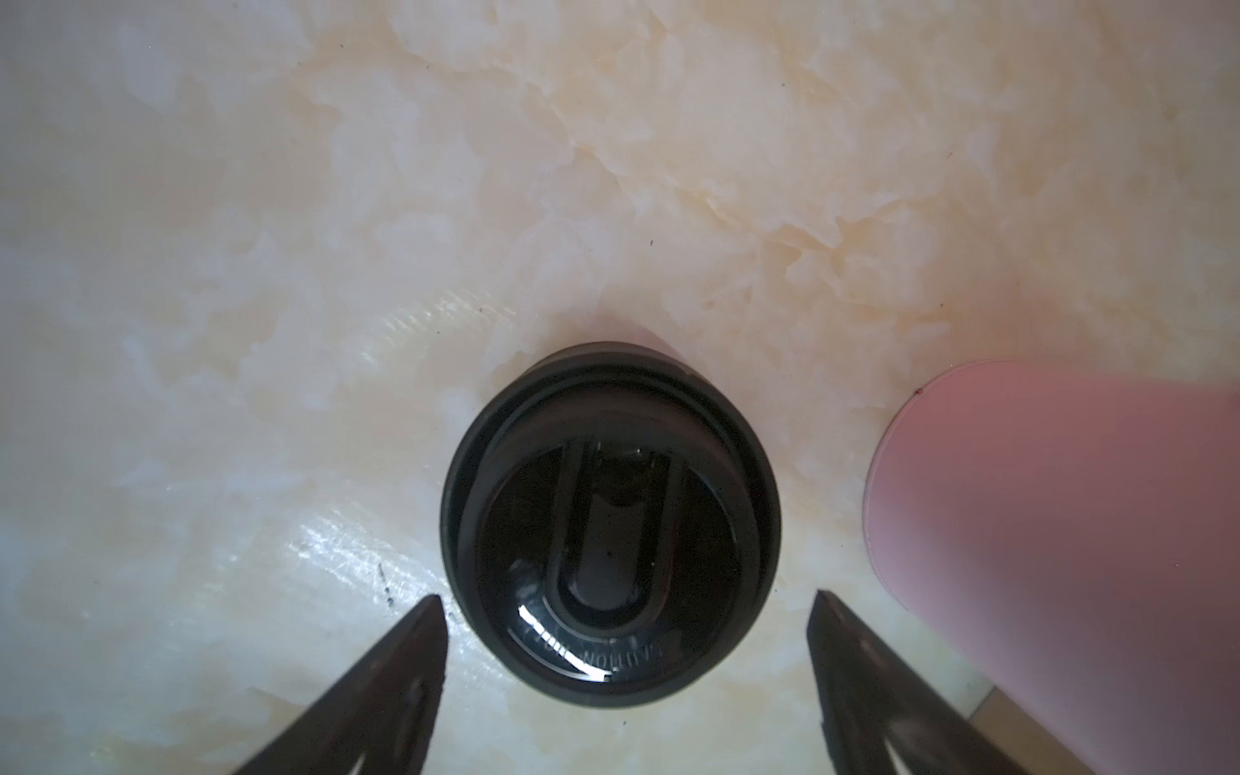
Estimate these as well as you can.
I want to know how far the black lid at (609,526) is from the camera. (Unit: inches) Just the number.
4
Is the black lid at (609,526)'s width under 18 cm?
Yes.
